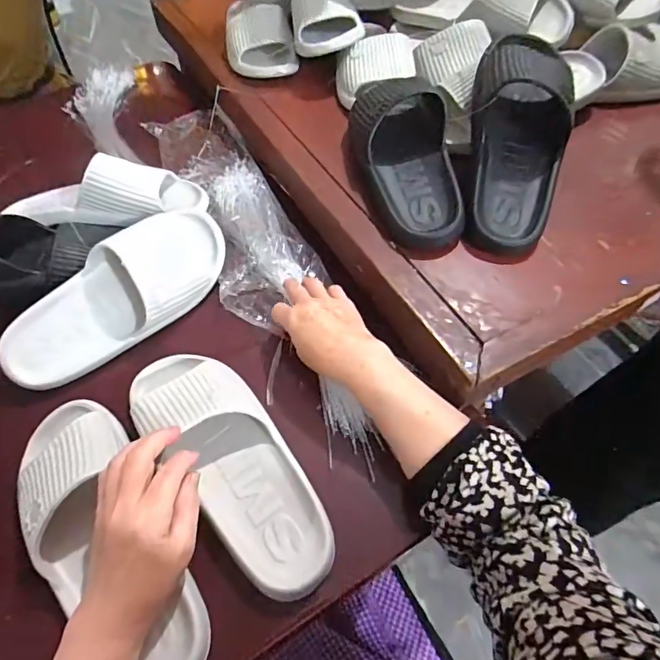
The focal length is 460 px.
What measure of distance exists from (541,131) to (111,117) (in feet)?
2.272

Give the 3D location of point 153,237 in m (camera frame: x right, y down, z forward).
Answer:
(-0.202, -0.107, 0.518)

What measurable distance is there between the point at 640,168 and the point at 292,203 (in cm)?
46.9

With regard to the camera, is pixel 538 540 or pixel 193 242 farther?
pixel 193 242

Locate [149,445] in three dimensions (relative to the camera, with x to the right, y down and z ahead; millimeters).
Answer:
(-142, 90, 362)

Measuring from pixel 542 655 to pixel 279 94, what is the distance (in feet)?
2.388

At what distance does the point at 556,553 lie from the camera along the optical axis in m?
0.324

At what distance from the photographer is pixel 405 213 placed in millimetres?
512

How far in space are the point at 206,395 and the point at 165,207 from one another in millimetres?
285

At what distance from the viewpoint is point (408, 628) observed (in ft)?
1.974

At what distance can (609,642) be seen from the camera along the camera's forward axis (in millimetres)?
257

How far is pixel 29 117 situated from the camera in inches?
35.46

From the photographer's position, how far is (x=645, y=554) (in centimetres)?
111.0

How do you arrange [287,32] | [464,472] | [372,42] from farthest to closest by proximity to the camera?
[287,32]
[372,42]
[464,472]

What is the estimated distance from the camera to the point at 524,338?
0.449 metres

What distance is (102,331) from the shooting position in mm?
516

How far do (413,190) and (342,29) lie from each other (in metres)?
0.331

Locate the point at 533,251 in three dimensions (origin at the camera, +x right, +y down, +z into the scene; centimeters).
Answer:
(22.3, -8.7, 51.5)

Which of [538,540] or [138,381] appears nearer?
[538,540]

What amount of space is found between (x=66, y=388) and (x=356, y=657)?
18.19 inches

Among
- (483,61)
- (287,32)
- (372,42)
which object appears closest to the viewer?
(483,61)

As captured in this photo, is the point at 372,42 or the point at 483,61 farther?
the point at 372,42

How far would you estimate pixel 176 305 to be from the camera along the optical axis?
20.64 inches
